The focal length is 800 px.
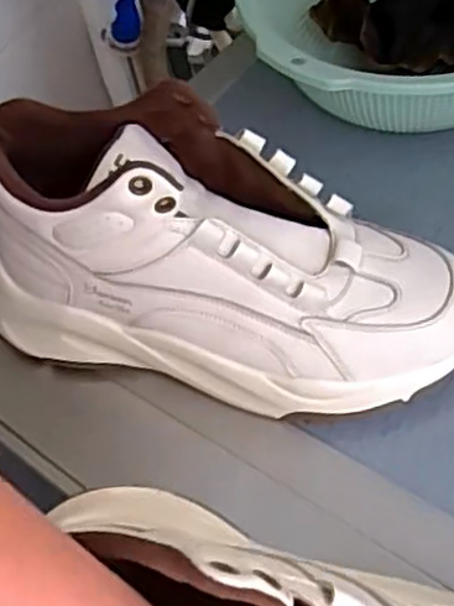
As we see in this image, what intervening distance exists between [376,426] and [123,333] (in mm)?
134

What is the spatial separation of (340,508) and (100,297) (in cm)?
15.1

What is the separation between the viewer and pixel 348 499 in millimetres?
390

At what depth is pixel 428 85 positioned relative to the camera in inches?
16.69

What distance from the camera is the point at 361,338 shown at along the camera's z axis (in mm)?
379

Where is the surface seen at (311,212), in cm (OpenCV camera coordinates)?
(4.3, -4.6, 40.5)

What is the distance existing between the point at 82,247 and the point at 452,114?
0.788ft

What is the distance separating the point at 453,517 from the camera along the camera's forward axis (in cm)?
37.6

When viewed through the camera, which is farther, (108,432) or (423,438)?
(108,432)

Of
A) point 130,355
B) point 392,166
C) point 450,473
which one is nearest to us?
point 450,473

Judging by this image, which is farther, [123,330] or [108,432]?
[108,432]

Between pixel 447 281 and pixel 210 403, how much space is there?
0.14 m

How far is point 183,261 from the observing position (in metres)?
0.37

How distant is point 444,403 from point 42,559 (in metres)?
0.23

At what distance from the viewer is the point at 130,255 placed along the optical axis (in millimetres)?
372

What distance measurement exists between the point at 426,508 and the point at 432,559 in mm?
22

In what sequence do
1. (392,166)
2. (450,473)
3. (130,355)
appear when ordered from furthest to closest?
(392,166), (130,355), (450,473)

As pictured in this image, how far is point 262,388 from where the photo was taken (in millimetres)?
403

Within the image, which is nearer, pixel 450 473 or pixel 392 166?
pixel 450 473

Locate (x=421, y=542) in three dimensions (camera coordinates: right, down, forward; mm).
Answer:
(88, 106, 373)

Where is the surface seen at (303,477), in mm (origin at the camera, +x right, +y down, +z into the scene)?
(38, 83, 401)

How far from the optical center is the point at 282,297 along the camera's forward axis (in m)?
0.37

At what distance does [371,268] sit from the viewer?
38.4 cm
